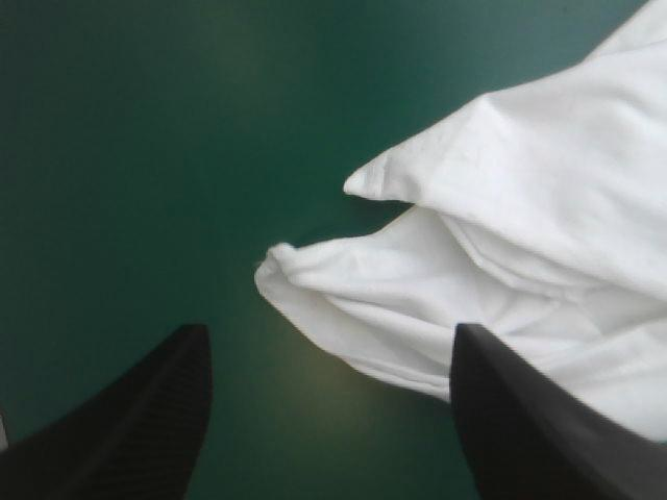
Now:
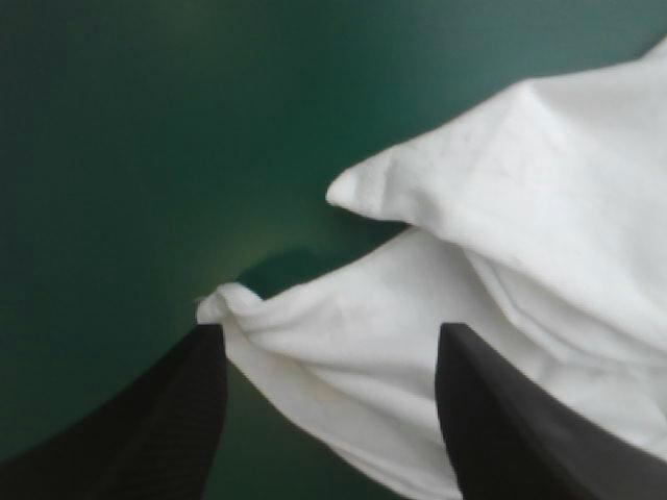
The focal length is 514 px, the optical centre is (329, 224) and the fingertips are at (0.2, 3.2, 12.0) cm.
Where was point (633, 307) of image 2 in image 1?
[558, 242]
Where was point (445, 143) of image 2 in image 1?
[424, 142]
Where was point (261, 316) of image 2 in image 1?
[296, 260]
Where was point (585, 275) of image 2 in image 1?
[523, 223]
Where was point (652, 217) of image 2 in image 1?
[573, 180]
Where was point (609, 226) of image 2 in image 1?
[541, 189]
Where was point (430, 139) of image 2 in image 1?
[414, 140]
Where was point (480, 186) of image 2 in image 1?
[448, 169]
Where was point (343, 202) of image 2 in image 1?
[355, 191]
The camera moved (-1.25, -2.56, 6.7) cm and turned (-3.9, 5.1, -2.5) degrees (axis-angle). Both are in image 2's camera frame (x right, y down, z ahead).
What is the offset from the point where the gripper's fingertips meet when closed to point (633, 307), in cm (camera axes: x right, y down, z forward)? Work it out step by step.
Match in image 1: (558, 242)
Lens distortion: small
Without the rotation = (558, 242) rotated by (3.9, -5.1, 2.5) degrees = (505, 216)
Shift in x = 505 - 633 = -128 px
Pixels from centre = 505 - 329 = 176 px
Depth = (focal length * move right - pixels from centre * move ahead) / shift = (514 * (-1.25) - 176 * 6.7) / (-128) = (-642.5 - 1179.2) / (-128) = -1821.7 / (-128) = 14.2 cm
Right of the camera = (x - centre x) * depth / focal length = (633 - 329) * 14.2 / 514 = 8.4 cm
Down from the camera = (y - centre y) * depth / focal length = (307 - 224) * 14.2 / 514 = 2.3 cm
Offset = (right, down, depth) - fingertips = (8.4, 2.3, 14.2) - (0.2, 3.2, 12.0) = (8.2, -0.9, 2.2) cm
Would the fingertips close on that exact spot? no
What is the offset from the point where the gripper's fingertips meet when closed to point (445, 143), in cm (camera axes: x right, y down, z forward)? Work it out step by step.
Match in image 1: (424, 142)
Lens distortion: small
Without the rotation = (424, 142) rotated by (3.9, -5.1, 2.5) degrees = (382, 110)
Shift in x = 382 - 445 = -63 px
Pixels from centre = 382 - 329 = 53 px
Depth = (focal length * move right - pixels from centre * move ahead) / shift = (514 * (-1.25) - 53 * 6.7) / (-63) = (-642.5 - 355.1) / (-63) = -997.6 / (-63) = 15.8 cm
Right of the camera = (x - centre x) * depth / focal length = (445 - 329) * 15.8 / 514 = 3.6 cm
Down from the camera = (y - centre y) * depth / focal length = (143 - 224) * 15.8 / 514 = -2.5 cm
Offset = (right, down, depth) - fingertips = (3.6, -2.5, 15.8) - (0.2, 3.2, 12.0) = (3.4, -5.7, 3.8) cm
Would the fingertips close on that exact spot? no
